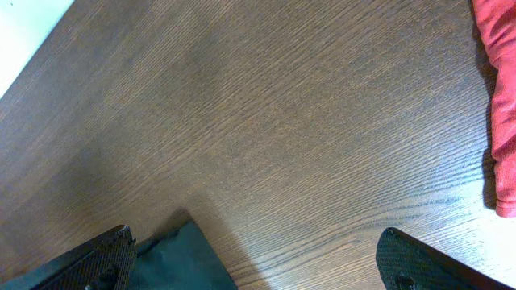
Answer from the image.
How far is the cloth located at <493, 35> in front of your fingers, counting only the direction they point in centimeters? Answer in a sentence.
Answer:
Depth-wise, along the approach, the cloth located at <493, 35> lies in front of the fingers by 14.6 cm.
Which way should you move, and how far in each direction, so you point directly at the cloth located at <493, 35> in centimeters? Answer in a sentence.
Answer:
Aligning the claw with the cloth located at <493, 35> in the end effector's frame takes 18.2 cm right and 6.4 cm up.
